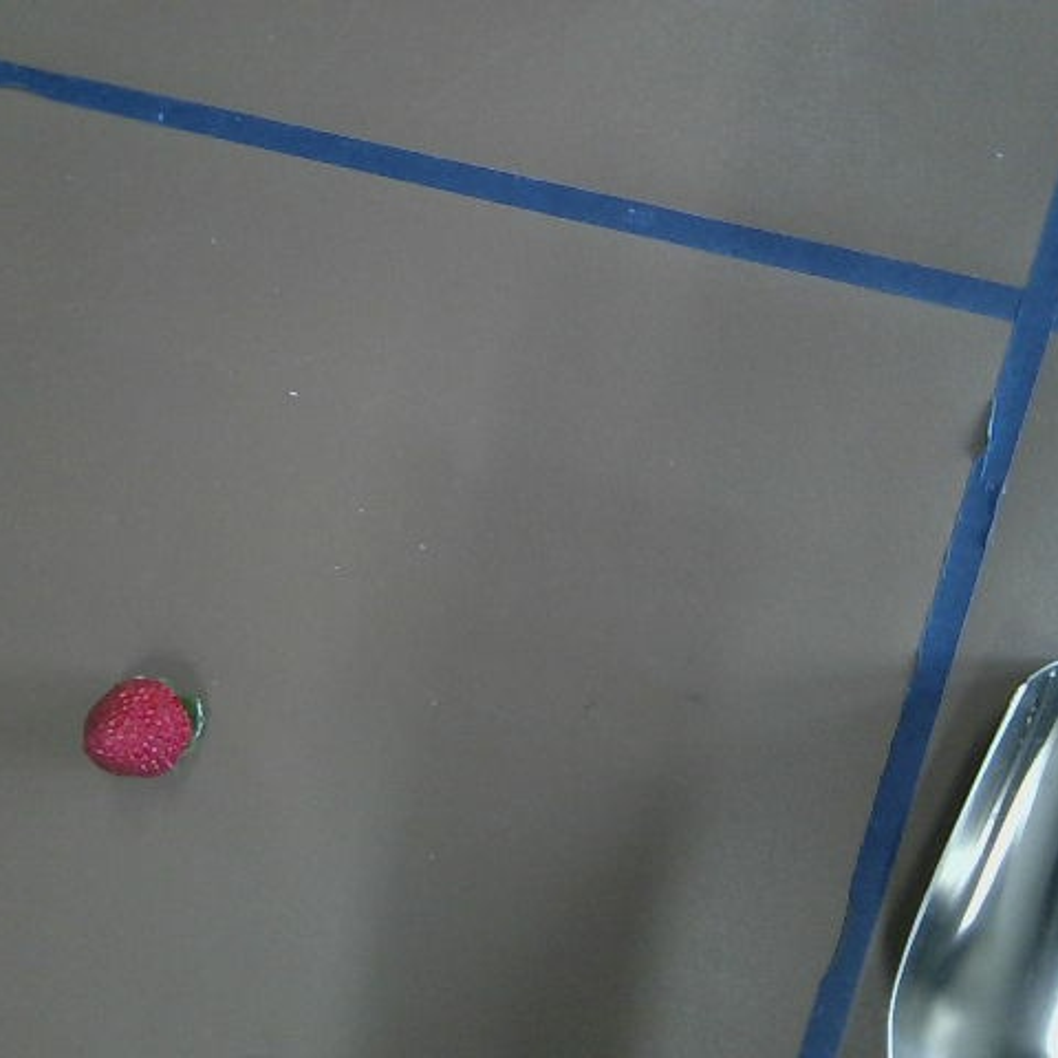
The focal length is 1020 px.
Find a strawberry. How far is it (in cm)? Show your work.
Pixel: (142, 726)
Edge pixels: (119, 774), (164, 683)
Size in the image = √((164 - 119)² + (774 - 683)²) = 102 px
Real size ≈ 3.0 cm
Distance = focal length × real size / size in the image = 1020 × 3.0 / 102 = 30.0 cm
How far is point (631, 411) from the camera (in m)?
0.315
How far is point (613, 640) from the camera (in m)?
0.313
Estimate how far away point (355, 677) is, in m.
0.327
